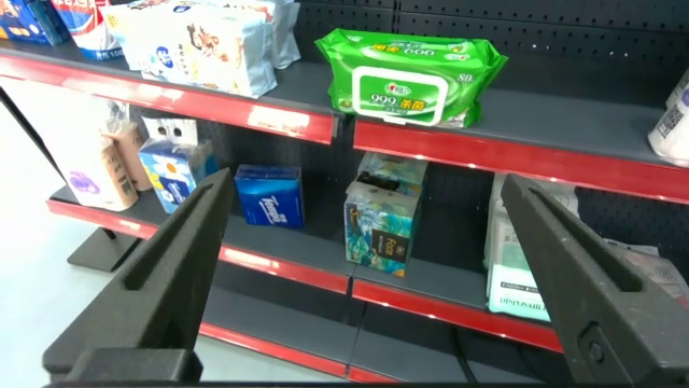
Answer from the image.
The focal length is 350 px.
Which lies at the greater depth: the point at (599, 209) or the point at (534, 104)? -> The point at (599, 209)
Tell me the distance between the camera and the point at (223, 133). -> 39.0 in
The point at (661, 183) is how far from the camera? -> 16.4 in
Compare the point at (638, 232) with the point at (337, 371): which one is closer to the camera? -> The point at (638, 232)
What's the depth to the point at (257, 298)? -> 44.0 in
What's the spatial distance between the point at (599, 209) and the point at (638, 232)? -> 4.1 in
